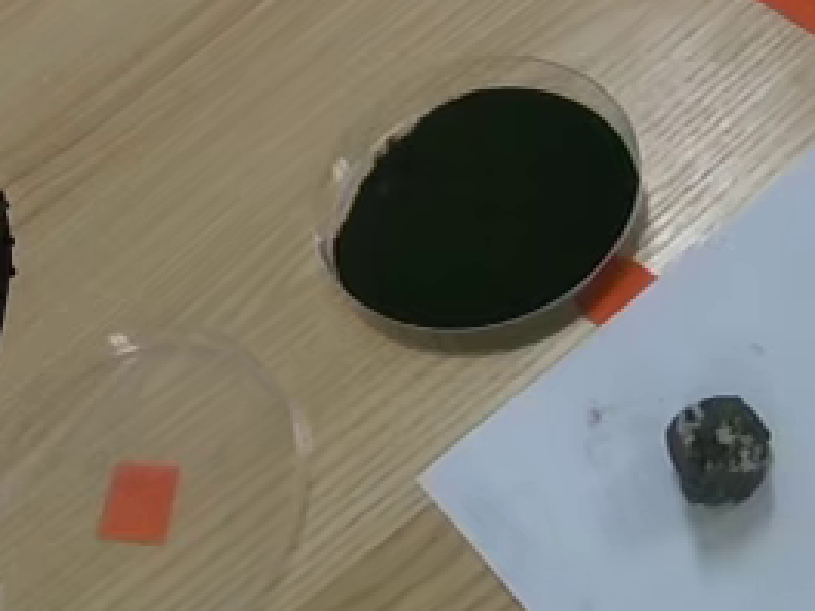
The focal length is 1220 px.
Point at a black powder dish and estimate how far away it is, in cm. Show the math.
Location: (486, 214)
Endpoints: (339, 282), (627, 139)
Size in the image = sqrt((627 - 339)^2 + (282 - 139)^2) = 322 px
Physical size ≈ 8.5 cm
Depth = focal length * physical size / size in the image = 1220 * 8.5 / 322 = 32.2 cm
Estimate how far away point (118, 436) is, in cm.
32.1
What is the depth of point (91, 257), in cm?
36.1
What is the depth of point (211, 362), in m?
0.326
